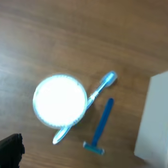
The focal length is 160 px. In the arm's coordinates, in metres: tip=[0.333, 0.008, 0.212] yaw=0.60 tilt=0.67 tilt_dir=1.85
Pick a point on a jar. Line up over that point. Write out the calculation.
Jar: at (60, 101)
Where the gripper would land: (74, 125)
Offset right in the picture ~ -0.022 m
Offset up in the picture ~ 0.035 m
Picture right, in the arm's axes = (cos(yaw), sin(yaw)) = (cos(0.60), sin(0.60)) = (0.825, 0.565)
Picture up, in the arm's axes = (-sin(yaw), cos(yaw)) = (-0.565, 0.825)
Move = offset right * picture right + offset up * picture up = -0.022 * (0.825, 0.565) + 0.035 * (-0.565, 0.825) = (-0.038, 0.016) m
Goal = tip + move = (0.333, 0.008) + (-0.038, 0.016) = (0.295, 0.024) m
Length of the move = sqrt((-0.038)**2 + 0.016**2) = 0.041 m
Already lined up (within 0.02 m)? 0.041 >= 0.02, so no
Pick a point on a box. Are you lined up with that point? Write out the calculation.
Box: at (160, 120)
Where the gripper would land: (74, 125)
Offset right in the picture ~ 0.159 m
Offset up in the picture ~ 0.008 m
Picture right, in the arm's axes = (cos(yaw), sin(yaw)) = (cos(0.60), sin(0.60)) = (0.825, 0.565)
Picture up, in the arm's axes = (-sin(yaw), cos(yaw)) = (-0.565, 0.825)
Move = offset right * picture right + offset up * picture up = 0.159 * (0.825, 0.565) + 0.008 * (-0.565, 0.825) = (0.127, 0.096) m
Goal = tip + move = (0.333, 0.008) + (0.127, 0.096) = (0.460, 0.104) m
Length of the move = sqrt(0.127**2 + 0.096**2) = 0.159 m
Lined up (within 0.02 m)? 0.159 >= 0.02, so no
